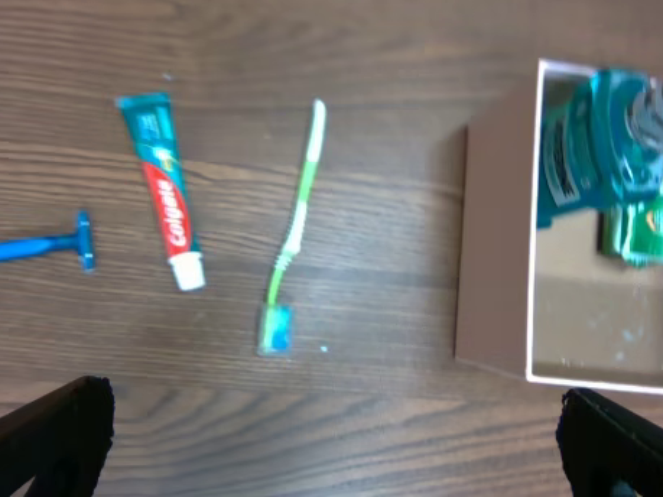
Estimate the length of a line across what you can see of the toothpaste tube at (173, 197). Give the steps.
True span ≈ 14.4 cm
Opposite edges: (141, 95), (202, 286)
Span in pixels = √((202 - 141)² + (286 - 95)²) = 201 px
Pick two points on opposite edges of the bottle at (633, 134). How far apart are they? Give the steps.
True span ≈ 7.1 cm
Opposite edges: (616, 69), (650, 197)
Span in pixels = √((650 - 616)² + (197 - 69)²) = 132 px
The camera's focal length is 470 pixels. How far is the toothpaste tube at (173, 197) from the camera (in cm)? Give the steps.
Distance from the camera = focal length · true span / span in pixels = 470 · 14.4 / 201 = 33.7 cm
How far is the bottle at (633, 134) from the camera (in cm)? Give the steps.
Distance from the camera = focal length · true span / span in pixels = 470 · 7.1 / 132 = 25.3 cm
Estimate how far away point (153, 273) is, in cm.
32.7
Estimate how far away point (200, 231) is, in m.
0.335
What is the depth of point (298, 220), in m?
0.342
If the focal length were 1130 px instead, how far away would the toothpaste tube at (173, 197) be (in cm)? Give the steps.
Distance from the camera = focal length · true span / span in pixels = 1130 · 14.4 / 201 = 81.0 cm
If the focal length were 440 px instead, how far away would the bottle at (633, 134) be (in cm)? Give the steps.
Distance from the camera = focal length · true span / span in pixels = 440 · 7.1 / 132 = 23.7 cm
